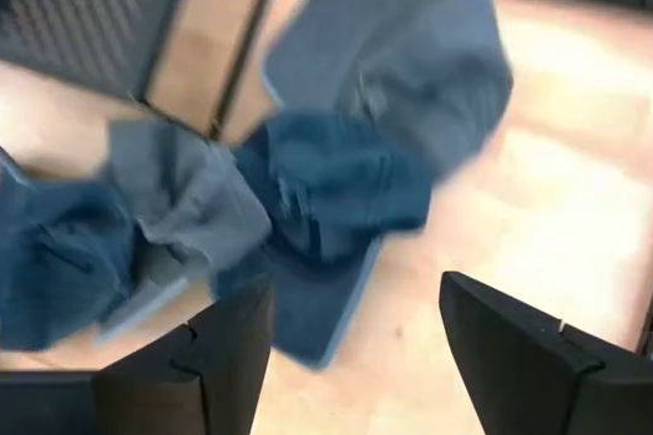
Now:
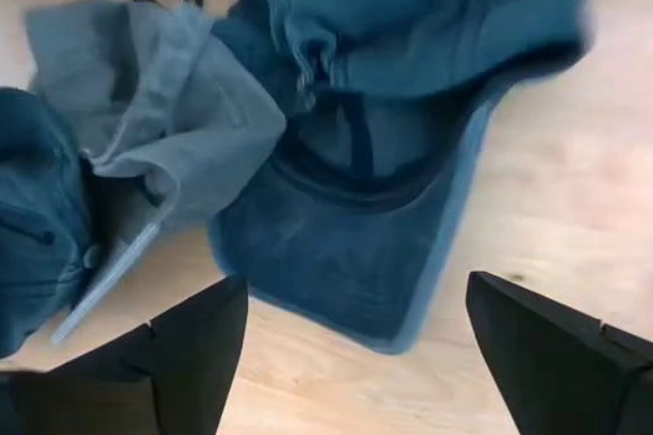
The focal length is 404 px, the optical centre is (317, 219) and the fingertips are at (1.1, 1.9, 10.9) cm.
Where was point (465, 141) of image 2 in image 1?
[368, 254]
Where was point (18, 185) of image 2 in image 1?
[88, 237]
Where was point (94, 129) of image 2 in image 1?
[144, 204]
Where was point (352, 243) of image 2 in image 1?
[300, 299]
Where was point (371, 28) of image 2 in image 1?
[325, 186]
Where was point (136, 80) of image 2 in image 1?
[177, 179]
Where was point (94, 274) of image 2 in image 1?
[126, 301]
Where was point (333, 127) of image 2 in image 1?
[299, 227]
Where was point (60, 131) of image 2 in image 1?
[121, 203]
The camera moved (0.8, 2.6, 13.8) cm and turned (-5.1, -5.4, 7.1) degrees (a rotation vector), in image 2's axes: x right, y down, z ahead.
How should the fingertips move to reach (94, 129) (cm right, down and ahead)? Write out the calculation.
Same point in image 1: (144, 204)
Lens distortion: small
Without the rotation = (144, 204) rotated by (5.1, 5.4, -7.1) degrees = (184, 188)
Parallax in x = 184 - 94 = 90 px
Pixels from centre = 184 - 317 = -133 px
Depth = (focal length · move right - pixels from centre · move ahead) / parallax = (404 · 0.8 - (-133) · 13.8) / 90 = (323.2 - (-1835.4)) / 90 = 2158.6 / 90 = 24.0 cm
Right of the camera ≈ -13.4 cm
Down from the camera ≈ -5.4 cm
From the fingertips = (right, down, depth) - fingertips = (-13.4, -5.4, 24.0) - (1.1, 1.9, 10.9) = (-14.5, -7.3, 13.1) cm
Would closing now pinch that exact spot? no
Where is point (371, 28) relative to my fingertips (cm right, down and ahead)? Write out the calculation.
Same point in image 1: (325, 186)
Lens distortion: small
Without the rotation = (325, 186) rotated by (5.1, 5.4, -7.1) degrees = (357, 146)
Parallax in y = 146 - 28 = 118 px
Pixels from centre = 146 - 219 = -73 px
Depth = (focal length · move down - pixels from centre · move ahead) / parallax = (404 · 2.6 - (-73) · 13.8) / 118 = (1050.4 - (-1007.4)) / 118 = 2057.8 / 118 = 17.4 cm
Right of the camera = (x - centre x) · depth / focal length = (371 - 317) · 17.4 / 404 = 2.3 cm
Down from the camera = (y - centre y) · depth / focal length = (28 - 219) · 17.4 / 404 = -8.2 cm
From the fingertips = (right, down, depth) - fingertips = (2.3, -8.2, 17.4) - (1.1, 1.9, 10.9) = (1.2, -10.1, 6.5) cm
Would closing now pinch that exact spot? no
